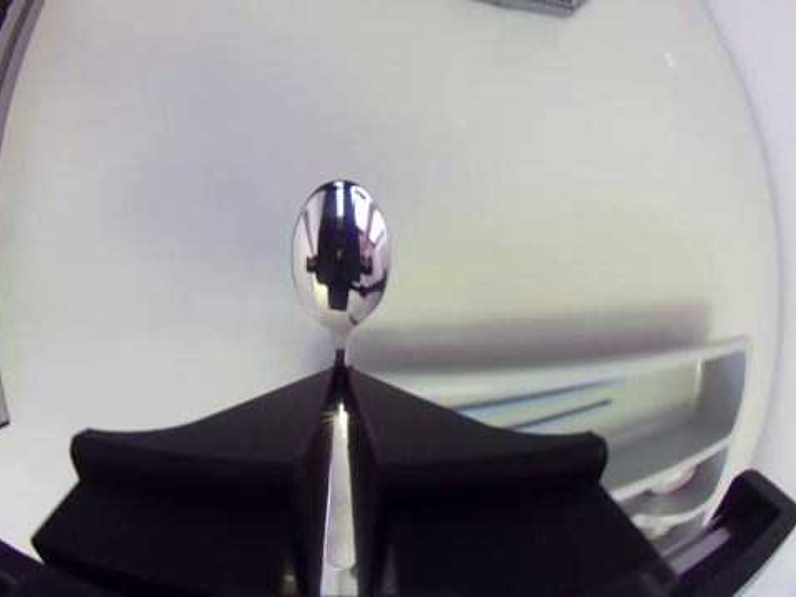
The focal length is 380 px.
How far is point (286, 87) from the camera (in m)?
0.20
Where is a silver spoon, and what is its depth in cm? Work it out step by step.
Position in the image: (339, 231)
Endpoints: (294, 272), (388, 272)
Span in the image = 388 − 294 = 94 px
Actual span ≈ 2.6 cm
Distance = focal length × actual span / span in the image = 380 × 2.6 / 94 = 10.5 cm
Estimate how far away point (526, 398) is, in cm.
20.5
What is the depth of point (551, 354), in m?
0.21
